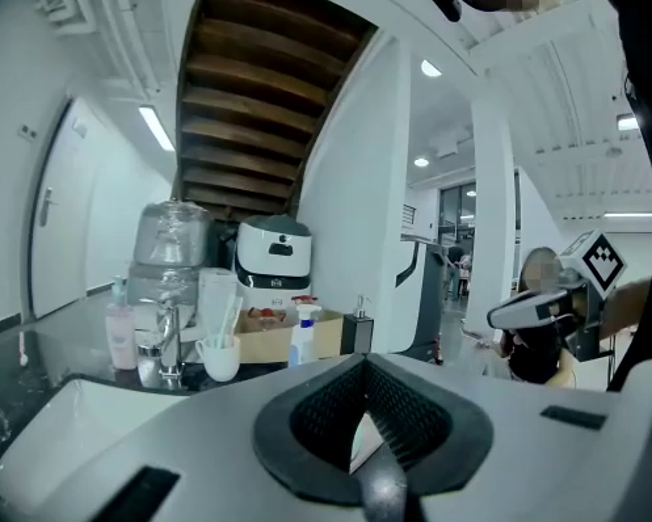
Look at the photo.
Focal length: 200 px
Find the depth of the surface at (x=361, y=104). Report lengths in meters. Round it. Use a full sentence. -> The depth of the surface at (x=361, y=104) is 1.24 m.
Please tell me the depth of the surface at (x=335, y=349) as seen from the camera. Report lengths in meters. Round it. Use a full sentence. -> Along the camera's viewing axis, the surface at (x=335, y=349) is 0.82 m out.
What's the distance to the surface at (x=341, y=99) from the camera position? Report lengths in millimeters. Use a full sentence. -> Seen from the camera, the surface at (x=341, y=99) lies at a depth of 1661 mm.
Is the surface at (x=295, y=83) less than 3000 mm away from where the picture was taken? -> yes
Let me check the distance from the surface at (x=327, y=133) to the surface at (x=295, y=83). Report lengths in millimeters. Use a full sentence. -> Between the surface at (x=327, y=133) and the surface at (x=295, y=83), the distance is 662 mm.
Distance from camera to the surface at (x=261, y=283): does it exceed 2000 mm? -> no
